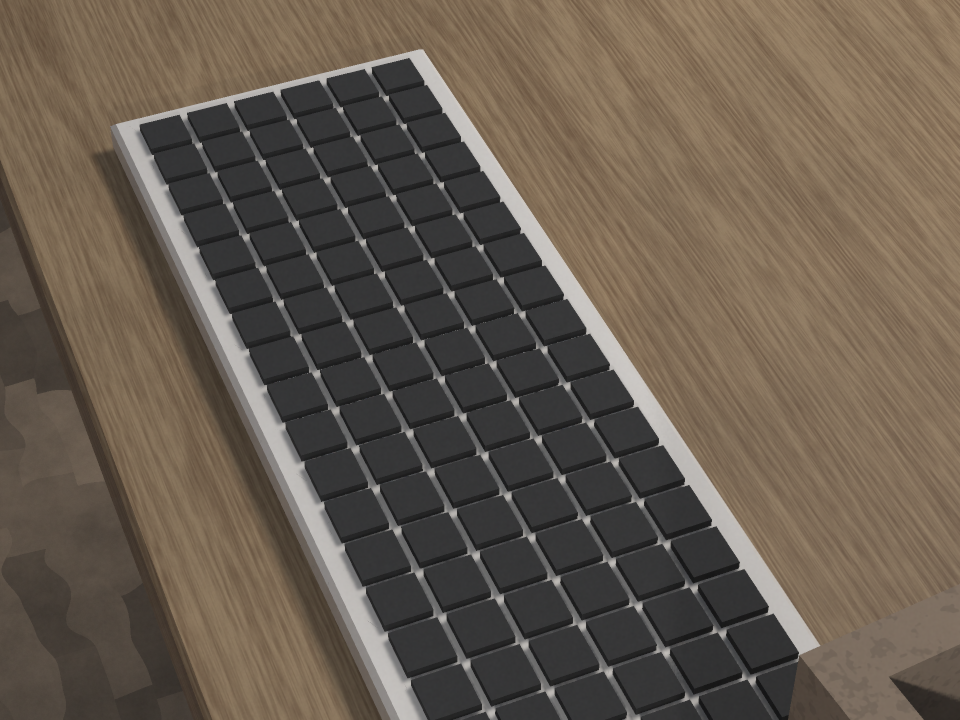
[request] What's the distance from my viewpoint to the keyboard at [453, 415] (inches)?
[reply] Depth: 28.2 in.
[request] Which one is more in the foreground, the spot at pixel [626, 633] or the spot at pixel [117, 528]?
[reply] Pretty sure it's the spot at pixel [626, 633].
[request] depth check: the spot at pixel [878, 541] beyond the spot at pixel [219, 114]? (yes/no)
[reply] No.
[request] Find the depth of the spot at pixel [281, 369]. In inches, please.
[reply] 28.6 in.
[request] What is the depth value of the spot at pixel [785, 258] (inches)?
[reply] Its depth is about 31.3 in.
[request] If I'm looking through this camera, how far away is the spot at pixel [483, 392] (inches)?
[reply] It's 28.3 in away.
